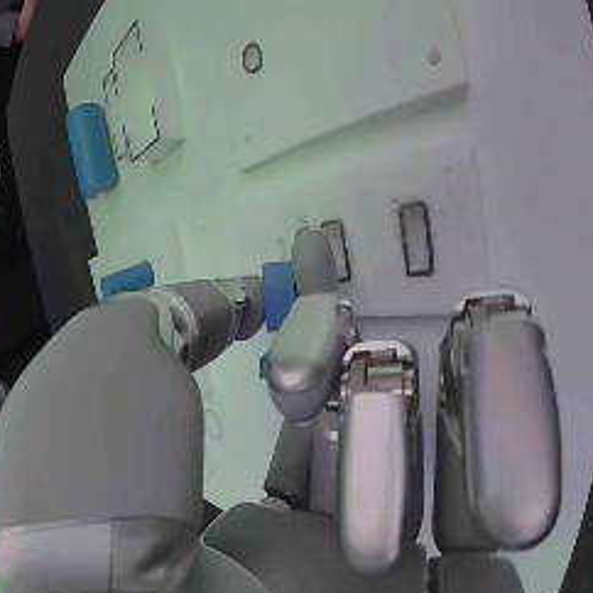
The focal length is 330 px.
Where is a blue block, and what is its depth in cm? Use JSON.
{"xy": [86, 131], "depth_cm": 23.9}
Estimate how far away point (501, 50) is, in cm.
8.3
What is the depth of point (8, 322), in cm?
65.0
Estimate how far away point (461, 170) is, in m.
0.102
